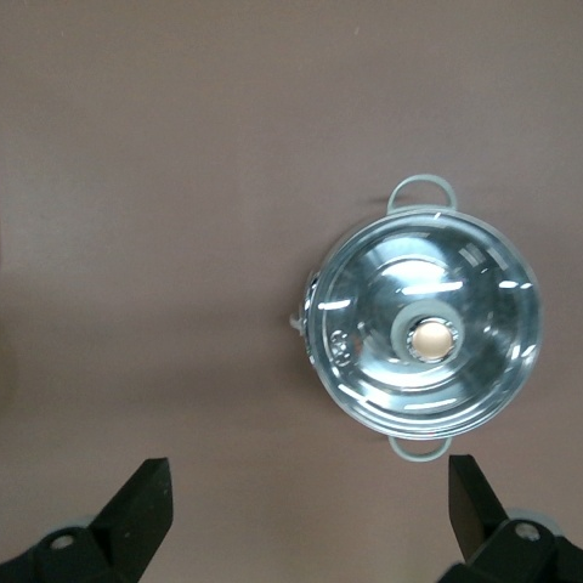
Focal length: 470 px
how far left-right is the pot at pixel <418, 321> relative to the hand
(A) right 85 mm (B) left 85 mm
A

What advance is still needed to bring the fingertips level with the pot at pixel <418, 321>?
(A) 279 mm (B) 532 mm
A

